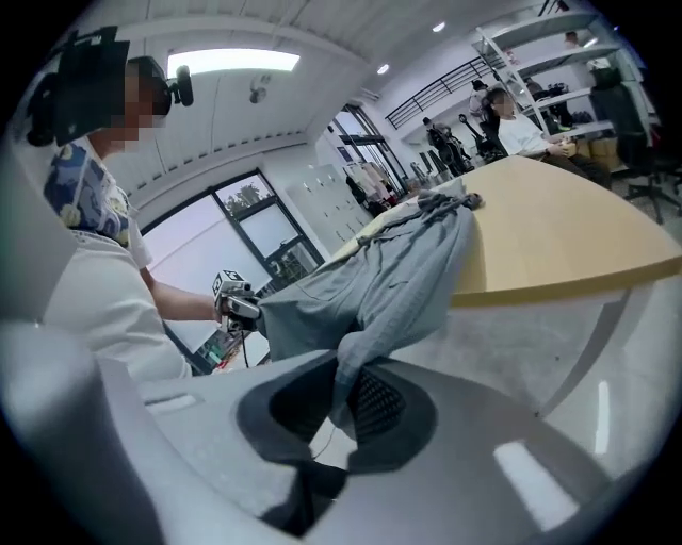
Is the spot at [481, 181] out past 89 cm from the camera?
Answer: No.
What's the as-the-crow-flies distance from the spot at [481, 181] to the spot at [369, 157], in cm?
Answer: 553.7 cm or so.
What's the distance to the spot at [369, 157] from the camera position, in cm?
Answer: Looks like 468.2 cm.
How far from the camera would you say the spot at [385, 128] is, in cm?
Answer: 539.0 cm.
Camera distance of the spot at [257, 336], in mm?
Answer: Somewhere near 1995 mm.
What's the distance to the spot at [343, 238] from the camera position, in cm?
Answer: The camera is 251.4 cm from the spot at [343, 238].
